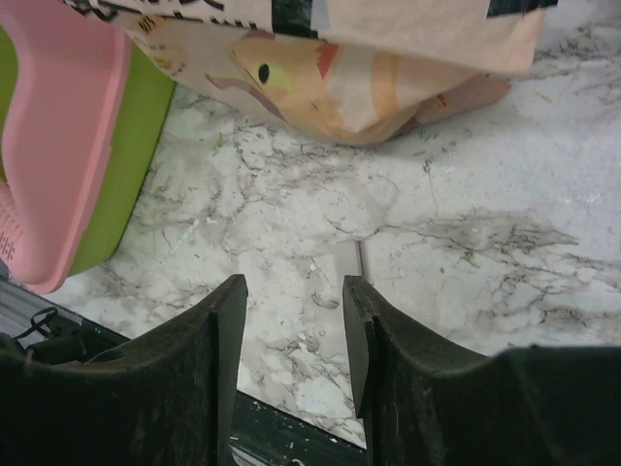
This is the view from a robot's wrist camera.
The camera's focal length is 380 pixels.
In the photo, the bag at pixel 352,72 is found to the right of the gripper.
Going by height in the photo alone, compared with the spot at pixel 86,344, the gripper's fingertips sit higher.
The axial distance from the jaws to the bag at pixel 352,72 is 0.117 metres.
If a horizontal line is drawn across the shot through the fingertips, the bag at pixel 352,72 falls above it.
